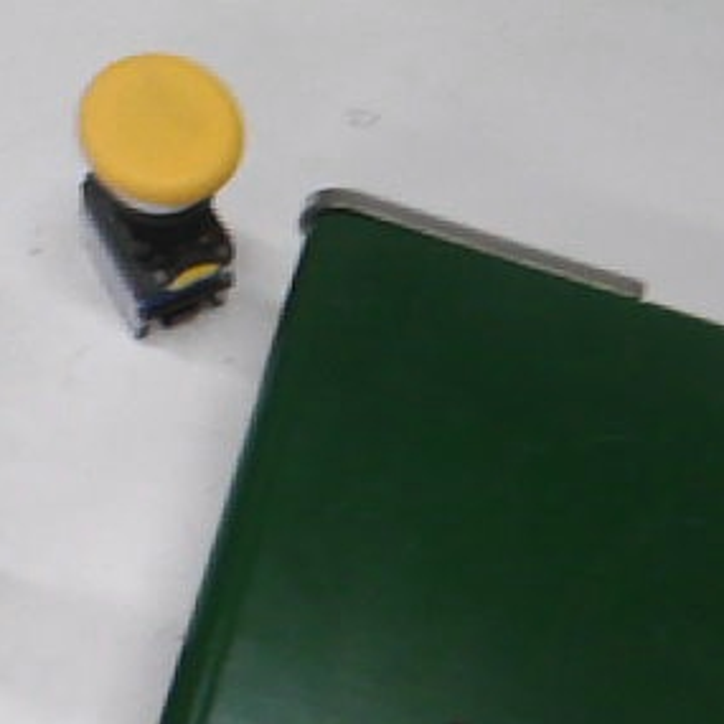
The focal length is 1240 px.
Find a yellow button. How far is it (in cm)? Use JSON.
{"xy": [161, 123], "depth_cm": 28.7}
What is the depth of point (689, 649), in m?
0.274
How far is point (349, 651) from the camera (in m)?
0.264
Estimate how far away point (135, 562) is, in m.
0.333
